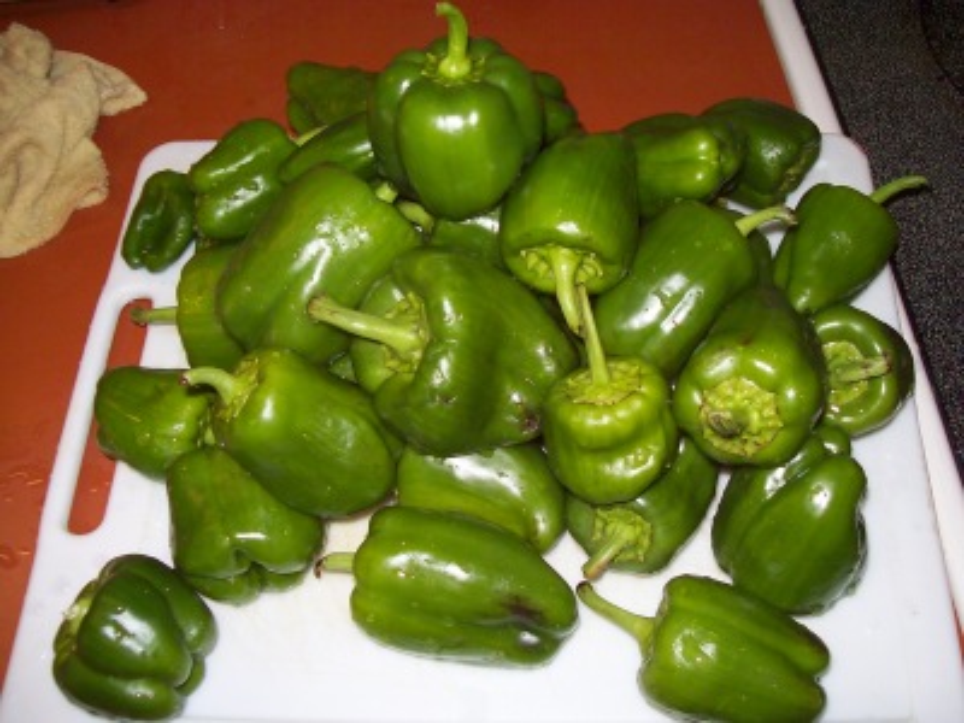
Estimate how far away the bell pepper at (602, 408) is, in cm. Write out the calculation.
Edges: (581, 285), (582, 501)
Actual size ~ 10.0 cm
Apparent size = sqrt((582 - 581)**2 + (501 - 285)**2) = 216 px
Focal length ~ 1000 px
Depth = focal length * actual size / apparent size = 1000 * 10.0 / 216 = 46.3 cm
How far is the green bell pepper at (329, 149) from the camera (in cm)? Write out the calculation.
Edges: (280, 172), (378, 172)
Actual size ~ 5.6 cm
Apparent size = 378 - 280 = 98 px
Depth = focal length * actual size / apparent size = 1000 * 5.6 / 98 = 57.1 cm
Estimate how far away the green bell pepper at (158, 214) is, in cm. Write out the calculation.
Edges: (181, 172), (148, 271)
Actual size ~ 6.2 cm
Apparent size = sqrt((181 - 148)**2 + (271 - 172)**2) = 104 px
Depth = focal length * actual size / apparent size = 1000 * 6.2 / 104 = 59.6 cm
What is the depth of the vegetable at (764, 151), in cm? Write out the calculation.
Edges: (704, 112), (818, 157)
Actual size ~ 7.5 cm
Apparent size = sqrt((818 - 704)**2 + (157 - 112)**2) = 123 px
Depth = focal length * actual size / apparent size = 1000 * 7.5 / 123 = 61.0 cm
